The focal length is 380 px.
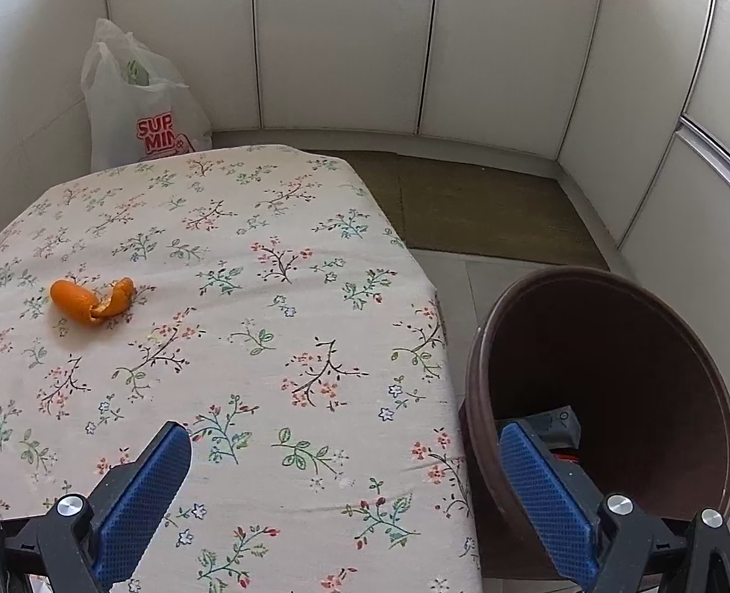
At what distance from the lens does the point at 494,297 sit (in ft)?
2.21

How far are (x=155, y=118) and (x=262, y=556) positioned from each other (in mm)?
849

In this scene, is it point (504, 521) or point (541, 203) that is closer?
point (504, 521)

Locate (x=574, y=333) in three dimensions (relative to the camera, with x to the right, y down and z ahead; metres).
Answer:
(0.201, 0.032, 0.327)

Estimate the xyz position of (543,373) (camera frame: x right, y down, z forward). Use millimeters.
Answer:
(189, 78, 366)

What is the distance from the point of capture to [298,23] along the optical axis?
705 mm

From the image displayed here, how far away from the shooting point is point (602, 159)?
71.6 centimetres

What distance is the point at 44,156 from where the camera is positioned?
55.6cm

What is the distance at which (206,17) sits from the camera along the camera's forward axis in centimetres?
66.6

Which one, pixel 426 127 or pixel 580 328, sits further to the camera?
pixel 426 127

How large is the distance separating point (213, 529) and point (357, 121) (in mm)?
938

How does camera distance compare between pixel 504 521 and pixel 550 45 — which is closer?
pixel 504 521

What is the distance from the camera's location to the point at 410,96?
2.778 ft

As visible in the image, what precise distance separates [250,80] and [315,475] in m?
0.92

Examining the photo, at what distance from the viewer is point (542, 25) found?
661 millimetres

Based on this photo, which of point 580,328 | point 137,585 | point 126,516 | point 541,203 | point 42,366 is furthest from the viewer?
point 541,203

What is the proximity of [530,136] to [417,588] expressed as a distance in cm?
103.4

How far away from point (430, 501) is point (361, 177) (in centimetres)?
83.2

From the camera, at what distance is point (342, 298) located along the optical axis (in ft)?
0.97

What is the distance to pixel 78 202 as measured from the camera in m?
0.39

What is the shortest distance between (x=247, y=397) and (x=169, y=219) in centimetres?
22.7

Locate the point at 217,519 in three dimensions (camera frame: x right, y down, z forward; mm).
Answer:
(-82, 124, 176)

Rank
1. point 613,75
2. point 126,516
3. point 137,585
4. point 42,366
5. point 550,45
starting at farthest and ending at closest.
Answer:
1. point 550,45
2. point 613,75
3. point 42,366
4. point 137,585
5. point 126,516
